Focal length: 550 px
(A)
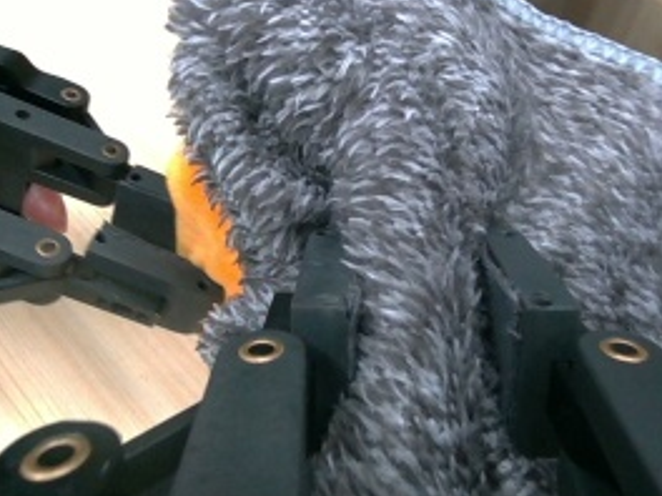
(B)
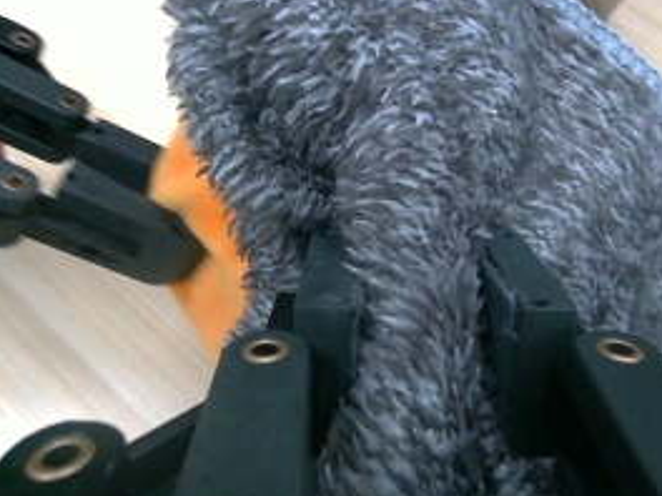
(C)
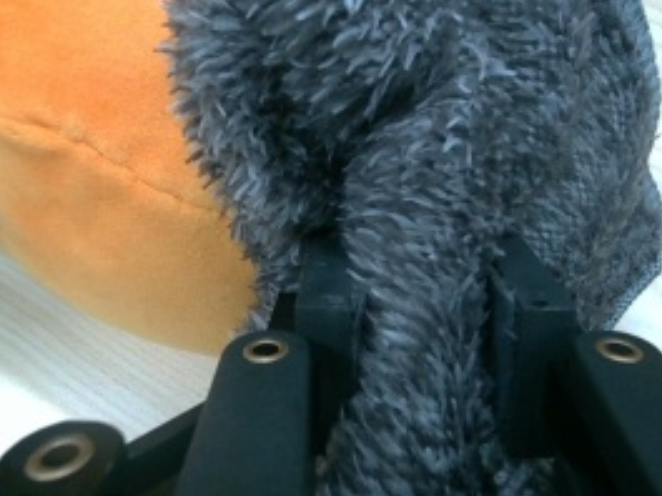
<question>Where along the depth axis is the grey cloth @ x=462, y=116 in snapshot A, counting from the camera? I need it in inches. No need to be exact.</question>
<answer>4 inches</answer>
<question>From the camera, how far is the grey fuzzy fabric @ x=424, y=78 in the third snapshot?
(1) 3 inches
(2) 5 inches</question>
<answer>1</answer>
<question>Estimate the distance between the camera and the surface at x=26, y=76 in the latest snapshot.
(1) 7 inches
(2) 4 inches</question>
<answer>2</answer>
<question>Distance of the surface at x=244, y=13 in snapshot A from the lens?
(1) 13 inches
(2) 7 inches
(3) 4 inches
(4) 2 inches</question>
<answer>3</answer>
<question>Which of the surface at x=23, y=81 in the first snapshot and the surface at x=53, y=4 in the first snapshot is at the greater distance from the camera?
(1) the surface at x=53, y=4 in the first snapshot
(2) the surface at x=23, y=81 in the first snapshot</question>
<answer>1</answer>
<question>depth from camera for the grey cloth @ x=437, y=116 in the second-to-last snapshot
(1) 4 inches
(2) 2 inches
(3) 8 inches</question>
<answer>1</answer>
